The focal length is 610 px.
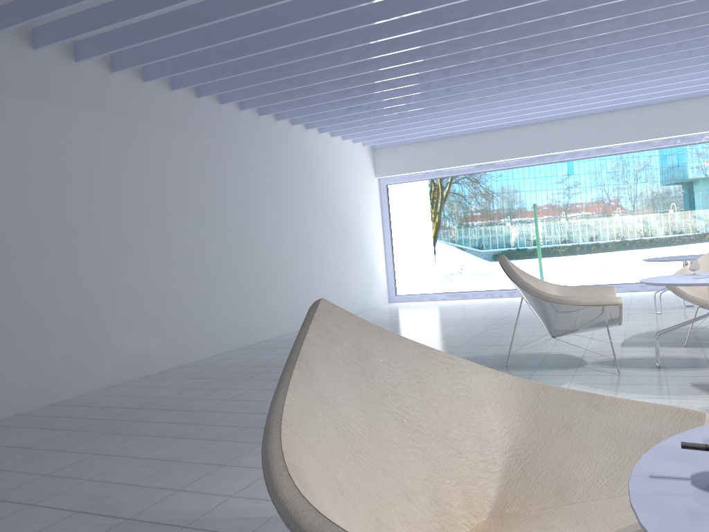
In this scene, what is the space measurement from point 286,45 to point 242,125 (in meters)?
2.01

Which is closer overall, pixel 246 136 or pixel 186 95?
pixel 186 95

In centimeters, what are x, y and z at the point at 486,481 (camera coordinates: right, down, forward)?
(30, 49, 139)

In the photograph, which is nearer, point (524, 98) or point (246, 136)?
point (246, 136)

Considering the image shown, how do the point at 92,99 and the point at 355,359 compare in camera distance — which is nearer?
the point at 355,359

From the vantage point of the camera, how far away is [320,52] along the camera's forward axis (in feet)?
16.1

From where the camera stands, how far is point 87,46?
453 centimetres

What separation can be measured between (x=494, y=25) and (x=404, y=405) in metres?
4.00

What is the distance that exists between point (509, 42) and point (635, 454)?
468 cm

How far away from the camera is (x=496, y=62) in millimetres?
5691

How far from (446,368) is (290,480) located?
64 cm

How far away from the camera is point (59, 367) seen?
14.1 feet

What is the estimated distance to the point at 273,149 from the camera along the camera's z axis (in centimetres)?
702

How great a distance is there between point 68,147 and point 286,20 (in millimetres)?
1839

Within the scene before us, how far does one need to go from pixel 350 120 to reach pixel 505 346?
3.72 meters

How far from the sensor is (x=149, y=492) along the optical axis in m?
2.38

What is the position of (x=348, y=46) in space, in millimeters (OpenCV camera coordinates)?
(-46, -1714, 4788)

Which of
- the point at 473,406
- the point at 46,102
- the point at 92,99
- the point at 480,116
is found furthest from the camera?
the point at 480,116

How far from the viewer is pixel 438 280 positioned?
11.2 metres

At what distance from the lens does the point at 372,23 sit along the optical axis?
432 cm

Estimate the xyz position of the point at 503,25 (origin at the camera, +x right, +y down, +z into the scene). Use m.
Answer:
(1.12, -1.81, 4.63)

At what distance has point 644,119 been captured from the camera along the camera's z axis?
26.4ft

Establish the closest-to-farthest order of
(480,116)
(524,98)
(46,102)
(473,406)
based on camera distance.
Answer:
(473,406), (46,102), (524,98), (480,116)
